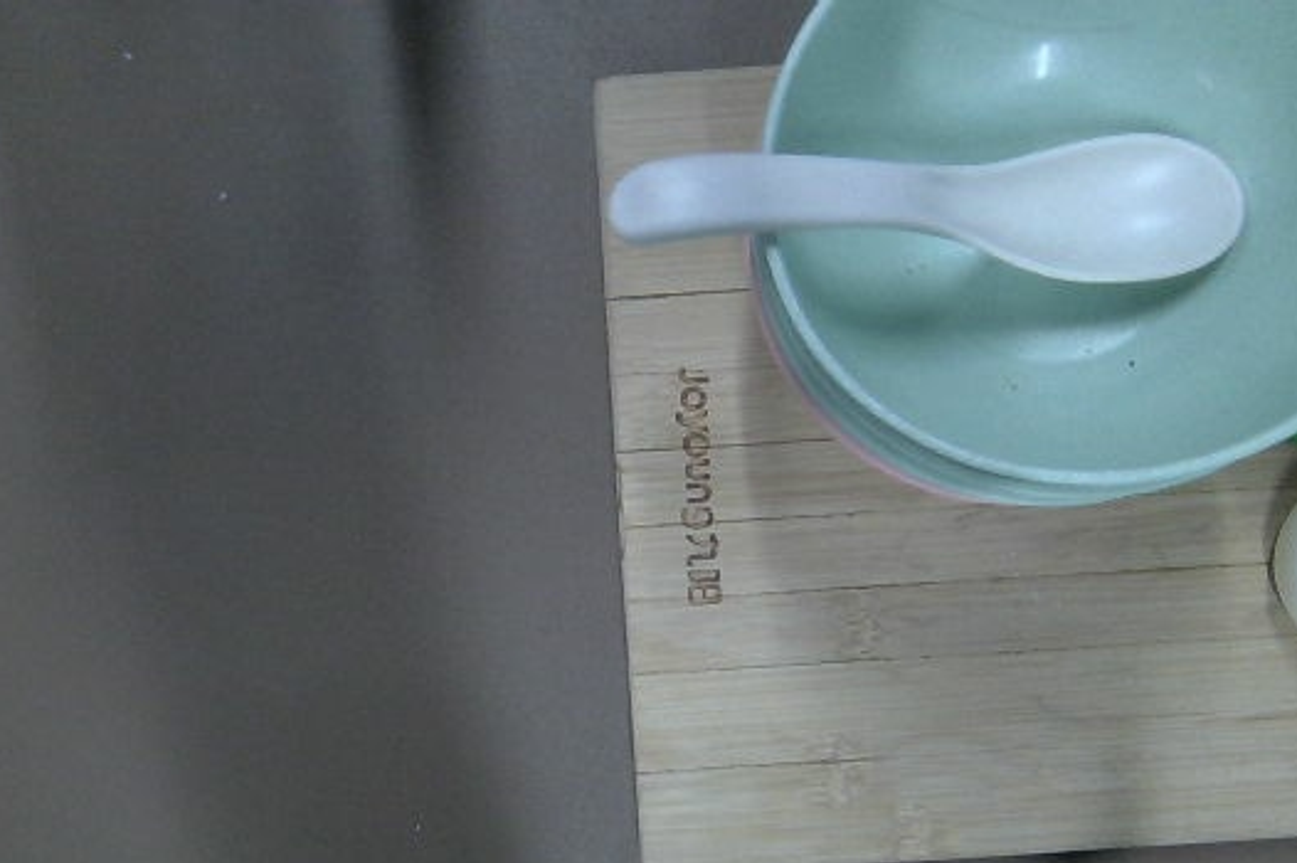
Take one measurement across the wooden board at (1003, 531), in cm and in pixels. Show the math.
True size ≈ 19.9 cm
Edge pixels: (621, 554), (1281, 516)
Size in pixels = √((1281 − 621)² + (554 − 516)²) = 661 px
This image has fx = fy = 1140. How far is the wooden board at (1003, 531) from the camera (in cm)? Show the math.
Depth = focal length × true size ÷ size in pixels = 1140 × 19.9 ÷ 661 = 34.3 cm
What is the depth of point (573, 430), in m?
0.35
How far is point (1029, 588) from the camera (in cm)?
34.5
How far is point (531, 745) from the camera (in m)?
0.36
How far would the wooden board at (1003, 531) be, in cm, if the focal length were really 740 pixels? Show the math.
Depth = focal length × true size ÷ size in pixels = 740 × 19.9 ÷ 661 = 22.3 cm
